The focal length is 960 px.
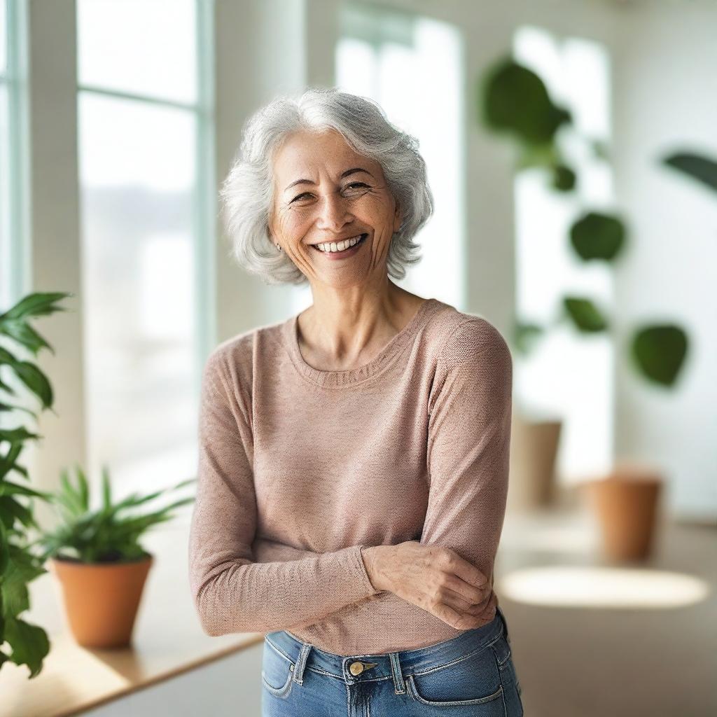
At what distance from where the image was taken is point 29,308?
207 centimetres

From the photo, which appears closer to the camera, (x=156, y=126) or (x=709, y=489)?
(x=156, y=126)

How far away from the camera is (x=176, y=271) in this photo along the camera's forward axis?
10.9 feet

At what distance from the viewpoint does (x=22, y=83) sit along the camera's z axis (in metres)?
2.62

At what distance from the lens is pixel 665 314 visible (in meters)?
5.45

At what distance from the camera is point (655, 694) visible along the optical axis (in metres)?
3.22

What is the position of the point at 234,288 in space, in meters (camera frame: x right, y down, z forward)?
(-0.44, -0.25, 3.41)

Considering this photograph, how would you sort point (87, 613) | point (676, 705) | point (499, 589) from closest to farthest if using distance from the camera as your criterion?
1. point (87, 613)
2. point (676, 705)
3. point (499, 589)

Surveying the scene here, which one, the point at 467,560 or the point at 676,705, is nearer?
the point at 467,560

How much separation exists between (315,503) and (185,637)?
4.20ft

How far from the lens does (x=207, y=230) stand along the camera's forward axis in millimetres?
3385

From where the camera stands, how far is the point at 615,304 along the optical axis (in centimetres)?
573

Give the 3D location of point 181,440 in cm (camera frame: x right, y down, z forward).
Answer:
(-63, 29, 341)

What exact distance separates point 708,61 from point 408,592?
4.74 m

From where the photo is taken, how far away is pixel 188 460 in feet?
11.3

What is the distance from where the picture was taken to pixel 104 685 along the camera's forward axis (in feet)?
7.25

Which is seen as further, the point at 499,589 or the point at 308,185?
the point at 499,589

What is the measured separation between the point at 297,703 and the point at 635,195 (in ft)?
15.2

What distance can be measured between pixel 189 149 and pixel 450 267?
168 cm

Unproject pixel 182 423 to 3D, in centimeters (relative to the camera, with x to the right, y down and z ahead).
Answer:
(-62, 23, 340)

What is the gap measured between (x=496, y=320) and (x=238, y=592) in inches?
139

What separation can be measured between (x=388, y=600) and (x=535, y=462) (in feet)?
13.3

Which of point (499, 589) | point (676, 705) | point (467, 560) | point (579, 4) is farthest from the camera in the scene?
point (579, 4)
